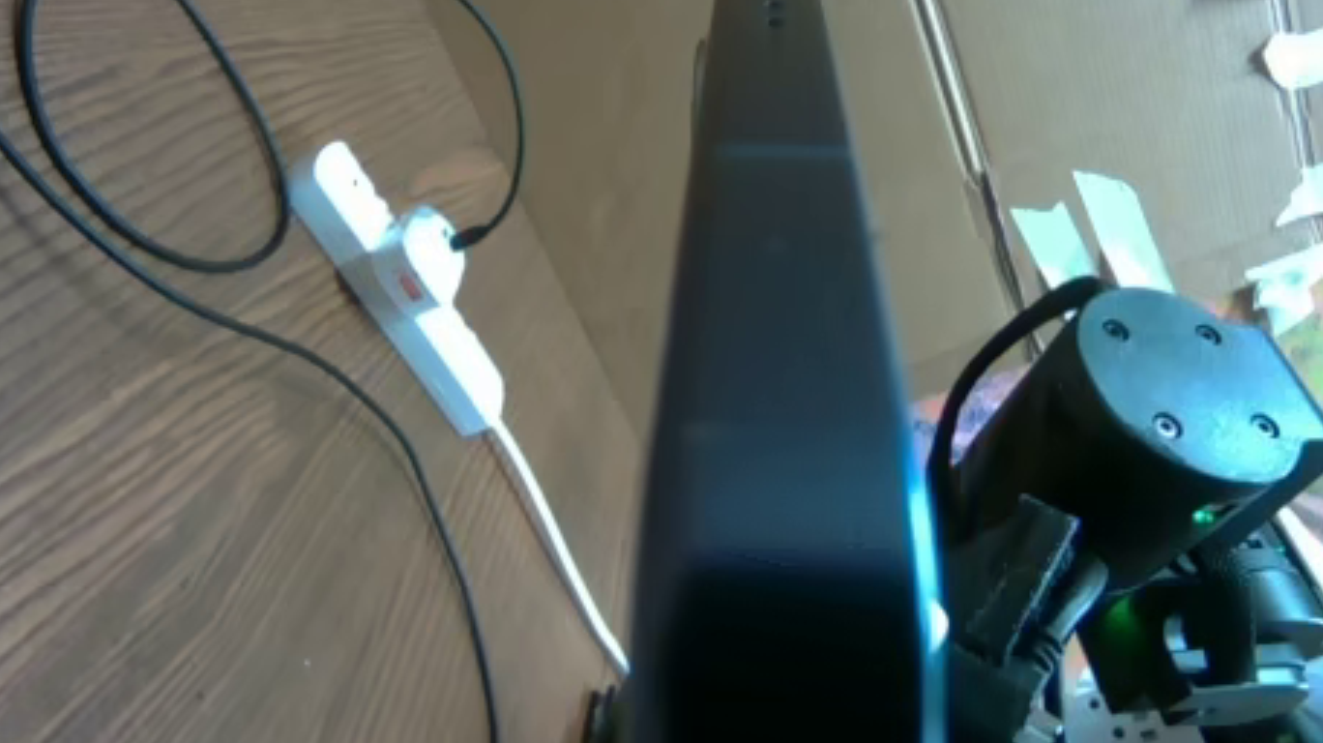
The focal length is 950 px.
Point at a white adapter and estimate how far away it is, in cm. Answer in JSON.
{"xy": [393, 253], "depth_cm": 54.3}
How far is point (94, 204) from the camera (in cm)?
38.6
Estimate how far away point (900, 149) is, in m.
0.930
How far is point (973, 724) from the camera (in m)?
0.155
